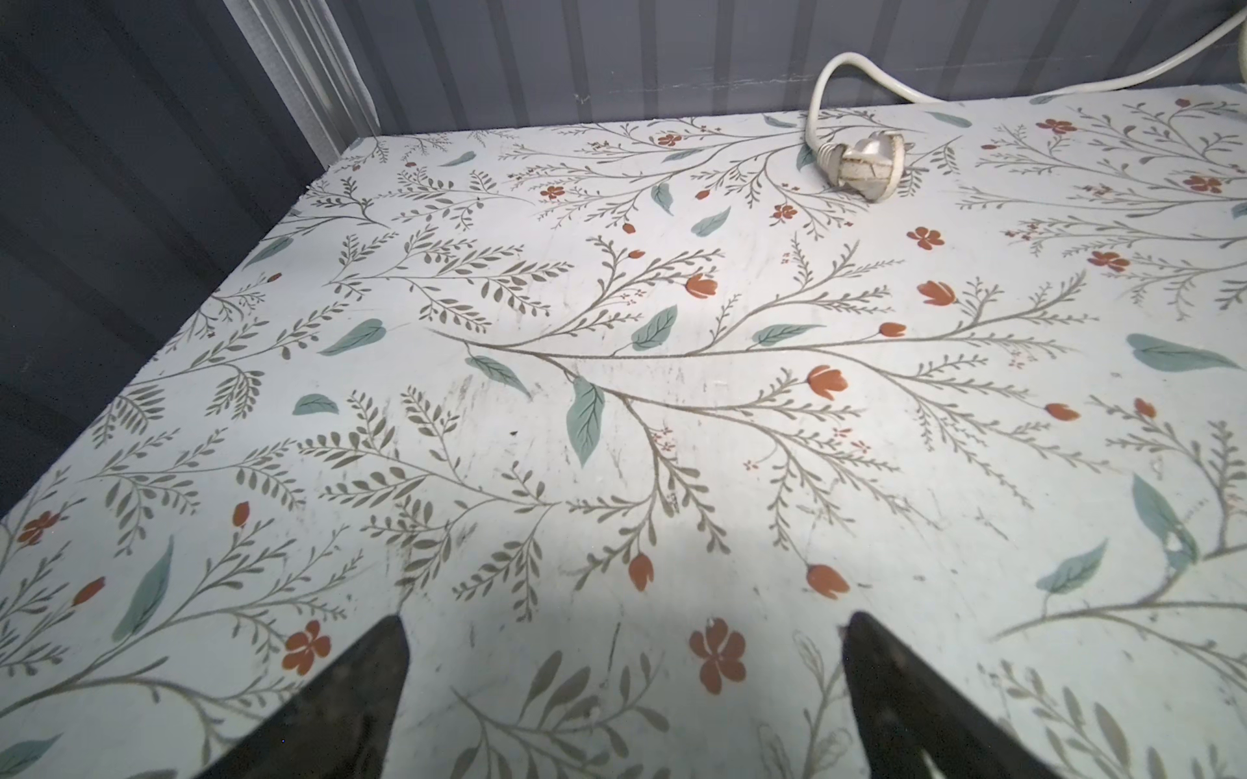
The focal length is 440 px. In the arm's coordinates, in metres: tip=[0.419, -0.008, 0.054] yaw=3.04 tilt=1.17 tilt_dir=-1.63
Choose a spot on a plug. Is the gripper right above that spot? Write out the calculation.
Plug: at (868, 165)
Where the gripper would land: (636, 677)
Gap right in the picture ≈ 0.127 m
Gap up in the picture ≈ 0.203 m
Picture right, in the arm's axes = (cos(yaw), sin(yaw)) = (cos(3.04), sin(3.04)) = (-0.995, 0.101)
Picture up, in the arm's axes = (-sin(yaw), cos(yaw)) = (-0.101, -0.995)
Move = gap right * picture right + gap up * picture up = 0.127 * (-0.995, 0.101) + 0.203 * (-0.101, -0.995) = (-0.147, -0.189) m
Goal = tip + move = (0.419, -0.008) + (-0.147, -0.189) = (0.272, -0.197) m
Length of the move = sqrt((-0.147)^2 + (-0.189)^2) = 0.239 m
Lined up (within 0.02 m)? 0.239 >= 0.02, so no
